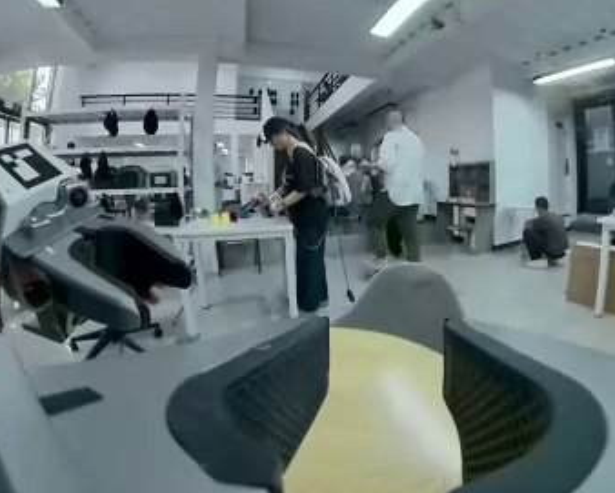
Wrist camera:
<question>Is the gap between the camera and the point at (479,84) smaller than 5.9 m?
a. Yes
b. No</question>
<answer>a. Yes</answer>
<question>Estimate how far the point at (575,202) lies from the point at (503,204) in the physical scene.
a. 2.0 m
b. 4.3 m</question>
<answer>a. 2.0 m</answer>
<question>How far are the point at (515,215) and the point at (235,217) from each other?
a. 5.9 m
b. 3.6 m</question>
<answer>b. 3.6 m</answer>
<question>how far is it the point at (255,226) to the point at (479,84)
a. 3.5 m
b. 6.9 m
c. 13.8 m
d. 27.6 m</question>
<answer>a. 3.5 m</answer>
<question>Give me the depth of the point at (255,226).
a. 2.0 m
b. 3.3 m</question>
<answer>a. 2.0 m</answer>
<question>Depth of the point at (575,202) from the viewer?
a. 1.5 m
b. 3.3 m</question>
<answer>b. 3.3 m</answer>
